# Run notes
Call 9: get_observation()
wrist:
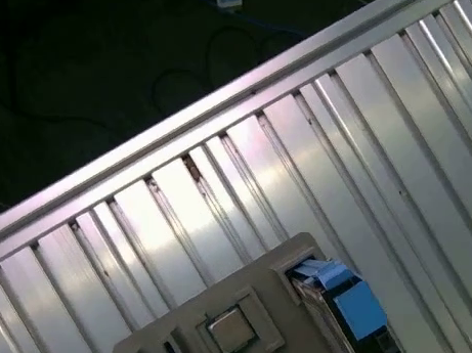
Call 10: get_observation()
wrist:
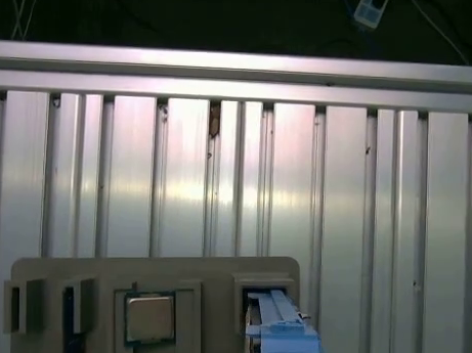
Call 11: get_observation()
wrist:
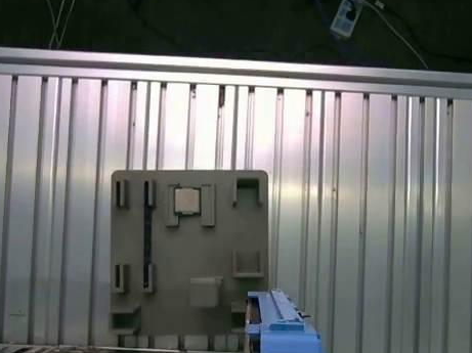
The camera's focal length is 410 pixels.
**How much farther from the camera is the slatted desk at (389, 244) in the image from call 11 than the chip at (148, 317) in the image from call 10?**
0.273 m

